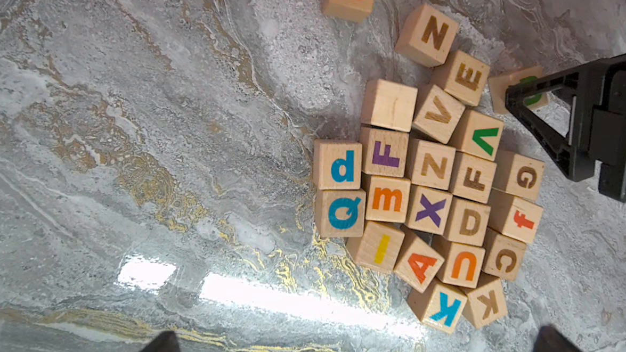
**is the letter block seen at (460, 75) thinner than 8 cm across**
Yes.

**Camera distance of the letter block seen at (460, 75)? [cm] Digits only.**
25.5

